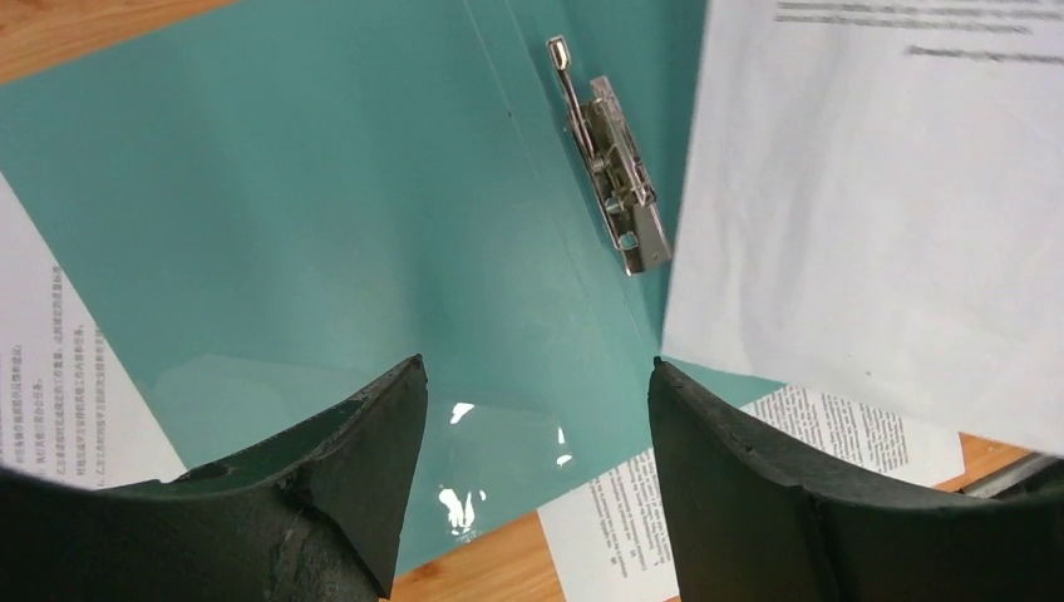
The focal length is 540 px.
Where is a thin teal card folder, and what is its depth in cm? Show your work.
Position in the image: (297, 178)
Opposite edges: (75, 285), (665, 285)
Apparent size = 665 - 75 = 590 px
Real size ≈ 30.7 cm
Distance from the camera = focal length × real size / apparent size = 540 × 30.7 / 590 = 28.1 cm
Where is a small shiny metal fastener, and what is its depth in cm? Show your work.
Position in the image: (622, 184)
Opposite edges: (584, 159), (633, 141)
Apparent size = √((633 - 584)² + (159 - 141)²) = 52 px
Real size ≈ 2.9 cm
Distance from the camera = focal length × real size / apparent size = 540 × 2.9 / 52 = 30.1 cm
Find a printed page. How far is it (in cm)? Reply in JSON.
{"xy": [83, 438], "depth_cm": 27.2}
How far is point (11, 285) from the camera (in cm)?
25.7
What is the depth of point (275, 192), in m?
0.274
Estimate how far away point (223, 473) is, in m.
0.074
